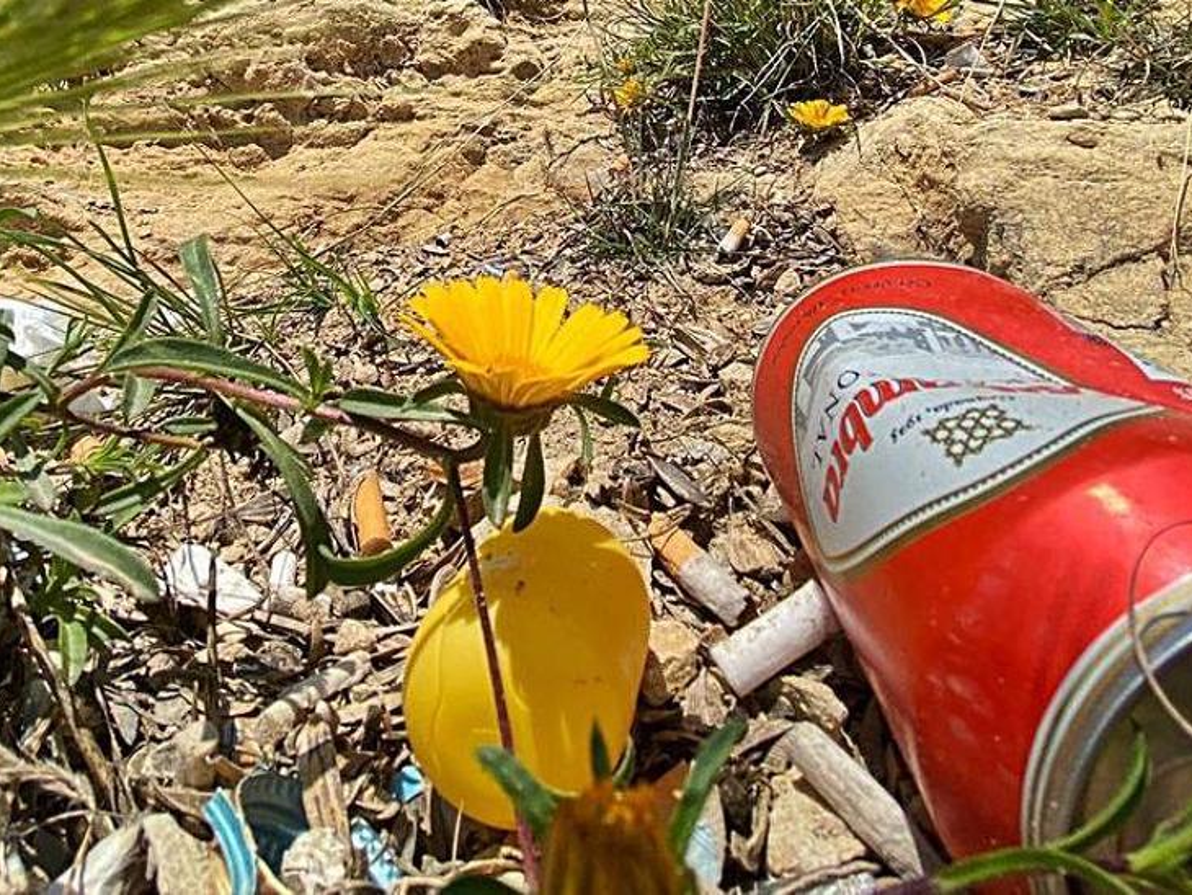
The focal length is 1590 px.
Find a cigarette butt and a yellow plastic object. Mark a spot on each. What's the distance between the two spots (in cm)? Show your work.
Cigarette butt: at (854, 797), depth ≈ 23.2 cm
Yellow plastic object: at (541, 659), depth ≈ 21.2 cm
Difference in the image plane ≈ 5.2 cm
Depth difference = 23.2 - 21.2 = 2.0 cm
Total distance = sqrt(difference in the image plane^2 + depth difference^2) = sqrt(5.2^2 + 2.0^2) = 5.6 cm
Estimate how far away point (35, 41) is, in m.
0.162
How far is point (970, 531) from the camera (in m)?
0.199
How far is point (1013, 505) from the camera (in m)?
0.197
